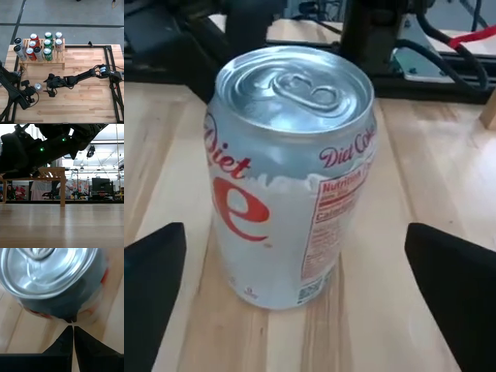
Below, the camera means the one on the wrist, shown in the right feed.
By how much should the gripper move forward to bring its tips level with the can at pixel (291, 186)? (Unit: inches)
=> 0.3 inches
